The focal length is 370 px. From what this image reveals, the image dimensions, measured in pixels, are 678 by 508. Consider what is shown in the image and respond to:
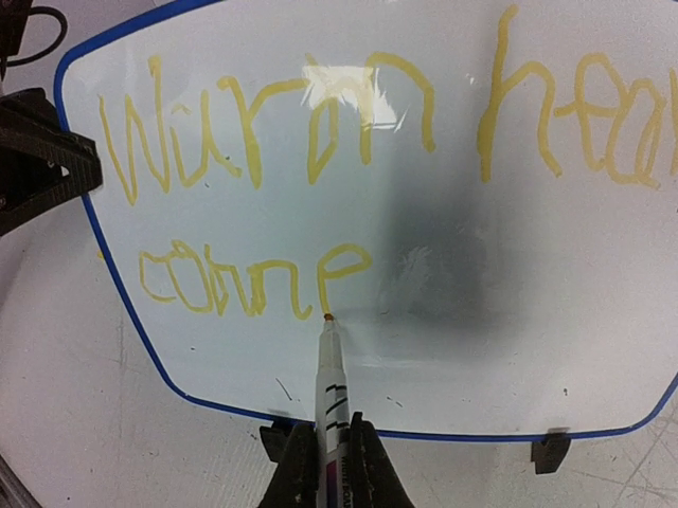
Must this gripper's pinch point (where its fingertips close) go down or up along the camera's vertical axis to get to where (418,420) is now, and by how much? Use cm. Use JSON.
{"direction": "down", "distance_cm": 3.3}

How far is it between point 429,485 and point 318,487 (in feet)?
0.53

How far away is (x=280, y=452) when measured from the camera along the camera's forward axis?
0.621 feet

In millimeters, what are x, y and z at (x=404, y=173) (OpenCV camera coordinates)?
(23, -25, 111)

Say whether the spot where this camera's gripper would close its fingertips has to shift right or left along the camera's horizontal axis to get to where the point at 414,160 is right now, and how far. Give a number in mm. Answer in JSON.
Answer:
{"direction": "right", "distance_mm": 23}

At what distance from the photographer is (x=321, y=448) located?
7.9 centimetres

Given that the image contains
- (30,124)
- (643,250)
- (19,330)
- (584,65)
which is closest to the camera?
(584,65)

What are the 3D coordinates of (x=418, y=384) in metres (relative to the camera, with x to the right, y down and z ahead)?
(0.039, 0.059, 0.155)

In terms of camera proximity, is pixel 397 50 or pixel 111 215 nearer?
pixel 397 50

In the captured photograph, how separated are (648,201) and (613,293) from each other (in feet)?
0.12

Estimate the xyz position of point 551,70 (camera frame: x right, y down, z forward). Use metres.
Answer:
(0.063, -0.053, 0.083)

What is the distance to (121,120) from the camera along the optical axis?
0.12 meters

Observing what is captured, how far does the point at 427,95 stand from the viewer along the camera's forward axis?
9.7 cm

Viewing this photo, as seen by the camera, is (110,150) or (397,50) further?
(110,150)

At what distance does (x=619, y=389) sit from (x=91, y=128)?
0.27 metres

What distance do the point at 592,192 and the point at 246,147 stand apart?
117 millimetres

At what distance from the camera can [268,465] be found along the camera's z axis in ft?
0.68

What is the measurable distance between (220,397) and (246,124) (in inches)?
6.24

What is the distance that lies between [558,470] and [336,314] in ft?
0.57

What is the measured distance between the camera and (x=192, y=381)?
0.654ft

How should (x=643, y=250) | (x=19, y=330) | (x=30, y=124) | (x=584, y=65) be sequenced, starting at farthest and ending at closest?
(x=19, y=330) → (x=30, y=124) → (x=643, y=250) → (x=584, y=65)

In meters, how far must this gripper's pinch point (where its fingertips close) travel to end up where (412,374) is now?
0.07

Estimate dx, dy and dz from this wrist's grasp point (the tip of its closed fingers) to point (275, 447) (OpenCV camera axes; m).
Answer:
(-0.034, 0.059, 0.093)

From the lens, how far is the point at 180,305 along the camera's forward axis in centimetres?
16.7

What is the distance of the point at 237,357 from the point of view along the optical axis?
0.17m

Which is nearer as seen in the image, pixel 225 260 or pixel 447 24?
pixel 447 24

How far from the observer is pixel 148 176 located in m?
0.13
